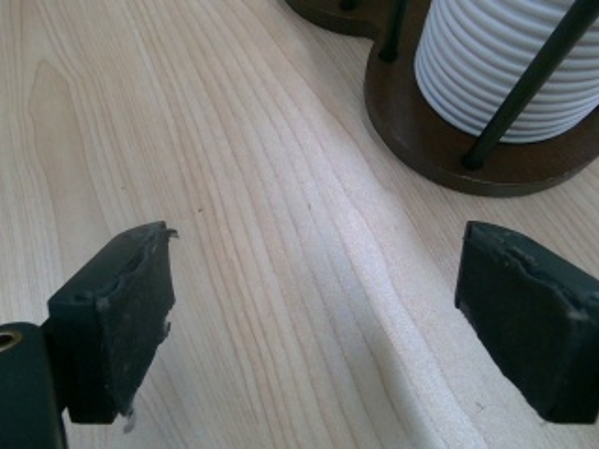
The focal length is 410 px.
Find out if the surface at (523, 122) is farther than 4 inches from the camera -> yes
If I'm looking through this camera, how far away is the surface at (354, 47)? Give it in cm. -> About 20.7 centimetres.
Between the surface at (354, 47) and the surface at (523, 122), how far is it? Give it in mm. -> Around 91 millimetres.
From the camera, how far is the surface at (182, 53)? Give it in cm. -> I'd estimate 21.0 centimetres.
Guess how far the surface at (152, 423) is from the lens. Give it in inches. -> The depth is 5.6 inches.
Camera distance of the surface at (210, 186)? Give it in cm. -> It's about 18.0 centimetres away.
